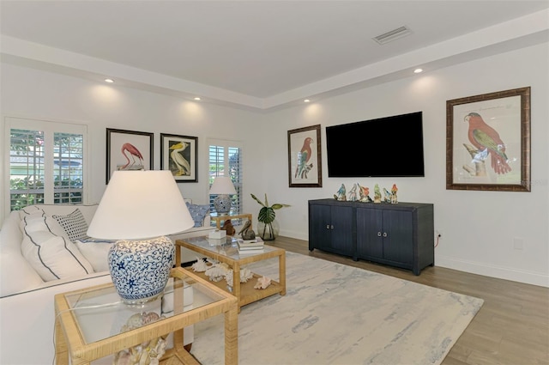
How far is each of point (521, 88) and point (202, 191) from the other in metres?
4.70

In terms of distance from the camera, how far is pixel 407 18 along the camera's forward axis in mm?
2898

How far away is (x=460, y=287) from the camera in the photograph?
302cm

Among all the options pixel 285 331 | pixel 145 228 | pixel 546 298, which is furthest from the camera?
pixel 546 298

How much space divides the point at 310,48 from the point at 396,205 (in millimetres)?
2270

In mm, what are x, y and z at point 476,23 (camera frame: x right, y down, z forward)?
(2129, -1672, 2996)

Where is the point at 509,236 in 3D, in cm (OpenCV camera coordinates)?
(272, 62, 328)

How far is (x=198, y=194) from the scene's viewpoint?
5148 mm

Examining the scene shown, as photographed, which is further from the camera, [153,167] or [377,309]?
[153,167]

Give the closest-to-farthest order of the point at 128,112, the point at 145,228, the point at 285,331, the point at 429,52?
the point at 145,228
the point at 285,331
the point at 429,52
the point at 128,112

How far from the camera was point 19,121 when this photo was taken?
11.5 ft

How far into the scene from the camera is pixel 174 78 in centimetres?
449

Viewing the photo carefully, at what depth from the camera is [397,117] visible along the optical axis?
4.14 metres

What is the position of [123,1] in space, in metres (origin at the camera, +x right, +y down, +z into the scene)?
(-1.37, -1.64, 2.57)

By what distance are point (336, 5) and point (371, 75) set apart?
162 cm

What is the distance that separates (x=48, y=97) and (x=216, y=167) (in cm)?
266

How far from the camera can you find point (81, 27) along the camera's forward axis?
299cm

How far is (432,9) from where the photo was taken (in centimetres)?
275

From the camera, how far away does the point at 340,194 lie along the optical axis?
4.57 metres

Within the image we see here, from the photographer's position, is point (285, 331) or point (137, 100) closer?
point (285, 331)

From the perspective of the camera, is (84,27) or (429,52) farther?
(429,52)

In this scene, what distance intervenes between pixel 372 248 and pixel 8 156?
473 centimetres

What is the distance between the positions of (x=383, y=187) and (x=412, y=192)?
1.44 feet
